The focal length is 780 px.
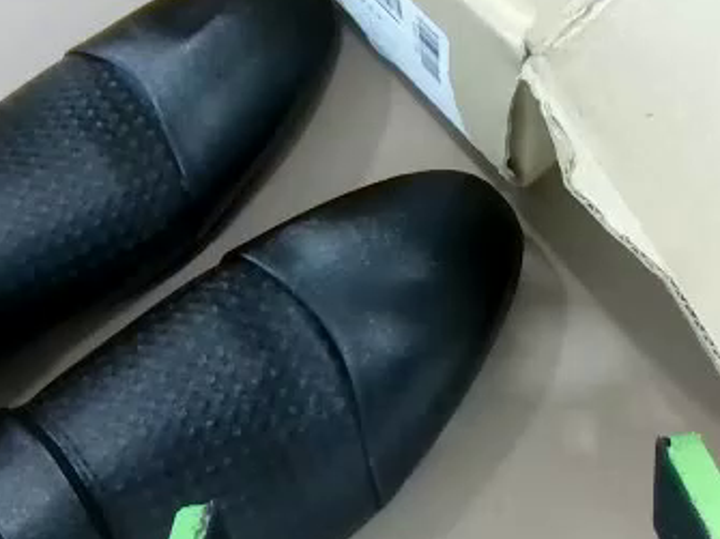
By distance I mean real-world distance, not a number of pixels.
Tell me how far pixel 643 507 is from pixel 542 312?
71 millimetres

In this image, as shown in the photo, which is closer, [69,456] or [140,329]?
[69,456]

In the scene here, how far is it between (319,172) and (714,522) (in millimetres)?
182

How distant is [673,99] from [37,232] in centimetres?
16.5

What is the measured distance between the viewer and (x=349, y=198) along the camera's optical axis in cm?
22.2

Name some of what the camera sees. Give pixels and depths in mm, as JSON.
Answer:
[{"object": "shoes", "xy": [200, 406], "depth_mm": 199}]

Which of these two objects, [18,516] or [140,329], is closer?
[18,516]

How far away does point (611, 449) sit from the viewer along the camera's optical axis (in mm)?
233

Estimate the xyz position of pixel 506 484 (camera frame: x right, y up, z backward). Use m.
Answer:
(0.047, -0.067, -0.237)

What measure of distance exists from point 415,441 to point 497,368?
39 mm

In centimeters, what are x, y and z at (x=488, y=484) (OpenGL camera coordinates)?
(4.1, -6.8, -23.8)

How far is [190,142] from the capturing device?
226 millimetres

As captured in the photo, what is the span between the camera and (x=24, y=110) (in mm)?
218

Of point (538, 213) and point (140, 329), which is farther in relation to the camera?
point (538, 213)

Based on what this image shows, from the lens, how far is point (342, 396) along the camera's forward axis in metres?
0.210

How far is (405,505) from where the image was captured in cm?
24.2

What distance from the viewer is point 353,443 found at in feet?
0.694

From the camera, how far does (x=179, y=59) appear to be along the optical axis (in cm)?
22.8
